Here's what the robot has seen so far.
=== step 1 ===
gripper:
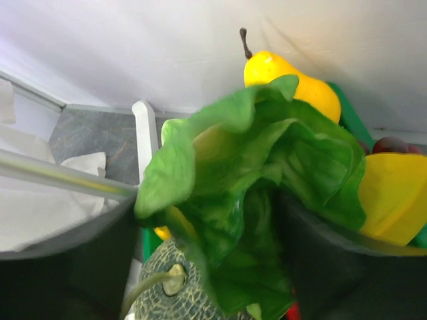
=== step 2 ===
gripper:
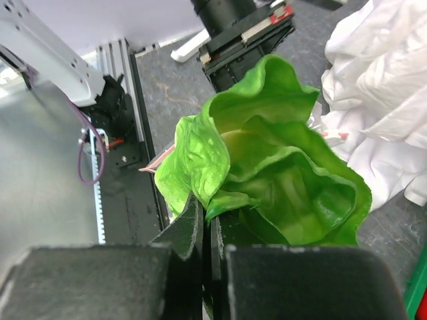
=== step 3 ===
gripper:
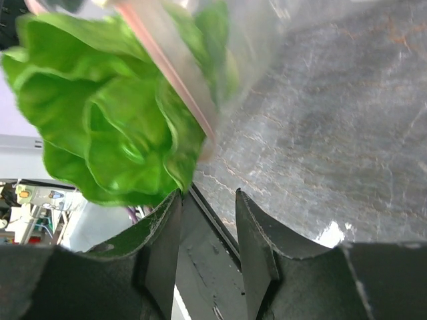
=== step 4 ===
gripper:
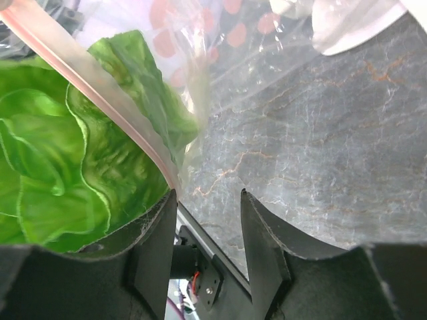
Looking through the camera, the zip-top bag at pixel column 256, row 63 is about 47.4cm away.
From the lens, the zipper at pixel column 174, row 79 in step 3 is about 12.1cm away.
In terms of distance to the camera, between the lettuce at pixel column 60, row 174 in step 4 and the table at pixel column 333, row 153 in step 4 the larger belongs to the table.
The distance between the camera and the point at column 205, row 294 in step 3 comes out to 36.6cm.
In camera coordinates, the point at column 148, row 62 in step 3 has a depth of 13.5cm.
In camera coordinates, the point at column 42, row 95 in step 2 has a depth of 71.4cm.
